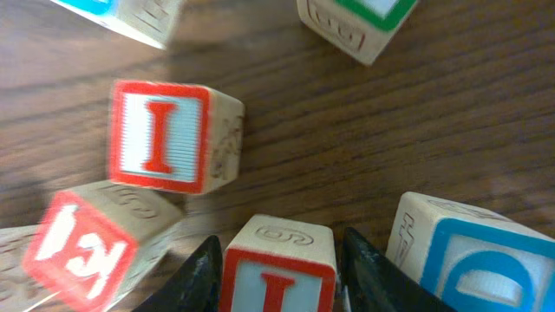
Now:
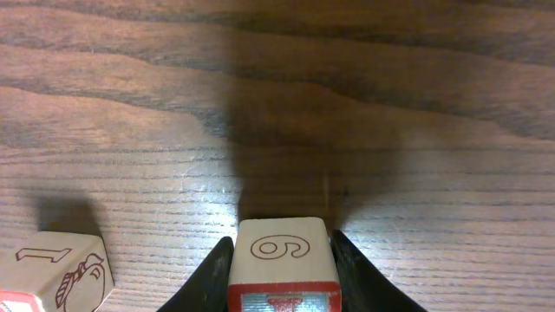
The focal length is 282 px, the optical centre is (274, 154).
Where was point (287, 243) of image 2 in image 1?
moved
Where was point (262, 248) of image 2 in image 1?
moved
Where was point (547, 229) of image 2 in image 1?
out of view
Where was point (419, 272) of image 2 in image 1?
out of view
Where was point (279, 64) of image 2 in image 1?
out of view
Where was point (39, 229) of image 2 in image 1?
out of view
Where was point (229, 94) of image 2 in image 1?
out of view
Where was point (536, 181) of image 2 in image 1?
out of view
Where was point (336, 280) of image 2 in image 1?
on the gripper
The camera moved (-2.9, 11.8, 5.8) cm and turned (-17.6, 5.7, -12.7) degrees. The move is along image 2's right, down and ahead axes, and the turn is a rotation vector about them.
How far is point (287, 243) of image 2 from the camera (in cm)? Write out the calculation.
Match in image 1: it moved, so can't triangulate
Depth by eye: about 8.7 cm
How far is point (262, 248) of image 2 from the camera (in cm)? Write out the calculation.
Match in image 1: it moved, so can't triangulate
Depth by eye: about 8.6 cm
